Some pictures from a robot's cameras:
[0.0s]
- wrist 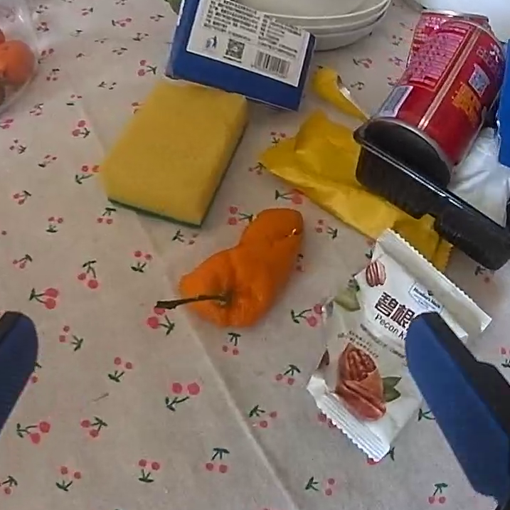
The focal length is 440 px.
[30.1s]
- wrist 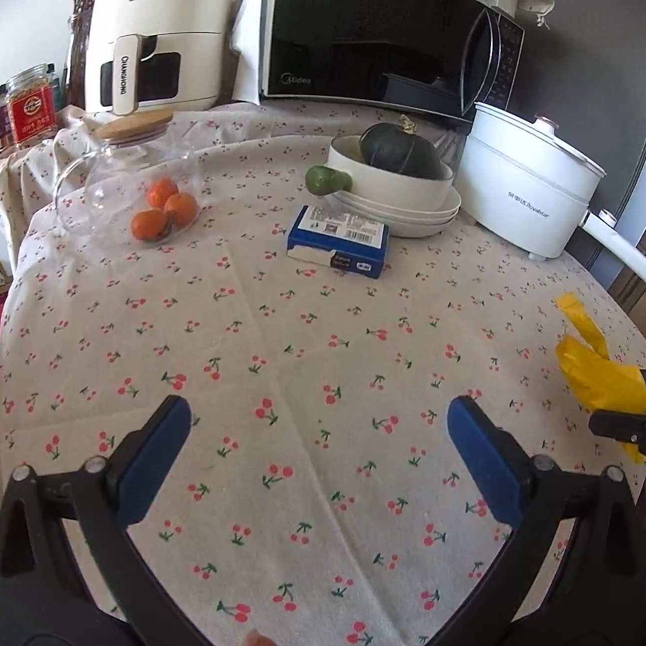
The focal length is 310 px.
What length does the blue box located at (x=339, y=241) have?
around 3.4in

